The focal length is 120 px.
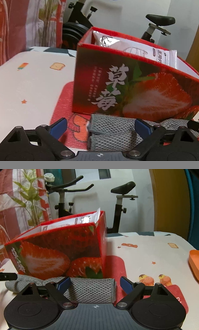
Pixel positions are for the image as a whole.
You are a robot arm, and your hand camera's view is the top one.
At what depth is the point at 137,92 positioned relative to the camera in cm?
17.6

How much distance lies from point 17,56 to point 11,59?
0.03 metres

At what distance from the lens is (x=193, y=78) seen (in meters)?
0.16

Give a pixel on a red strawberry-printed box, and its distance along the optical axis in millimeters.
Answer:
(133, 88), 172 millimeters

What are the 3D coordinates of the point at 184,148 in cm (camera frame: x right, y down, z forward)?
(5.5, 4.1, 4.9)

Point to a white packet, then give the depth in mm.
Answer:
(118, 45), 315 mm

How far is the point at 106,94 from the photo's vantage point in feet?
0.59

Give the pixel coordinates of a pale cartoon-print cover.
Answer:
(25, 83)

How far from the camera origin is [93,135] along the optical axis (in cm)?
13.9

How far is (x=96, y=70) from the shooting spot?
158 millimetres

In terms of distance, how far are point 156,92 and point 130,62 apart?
73 millimetres

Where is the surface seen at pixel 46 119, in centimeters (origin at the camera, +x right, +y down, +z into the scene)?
(-9.4, 6.6, 18.0)

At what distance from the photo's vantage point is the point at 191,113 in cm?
20.6

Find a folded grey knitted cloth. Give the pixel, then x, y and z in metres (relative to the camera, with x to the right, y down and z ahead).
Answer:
(112, 131), at (0.017, 0.068, 0.144)

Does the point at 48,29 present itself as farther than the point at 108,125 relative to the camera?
Yes

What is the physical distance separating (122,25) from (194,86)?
1.05m

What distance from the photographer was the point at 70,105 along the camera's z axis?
22.1 centimetres

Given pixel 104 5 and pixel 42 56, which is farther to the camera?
pixel 104 5

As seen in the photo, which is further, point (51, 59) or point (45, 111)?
point (51, 59)

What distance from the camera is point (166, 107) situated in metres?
0.19

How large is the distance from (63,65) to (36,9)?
317mm
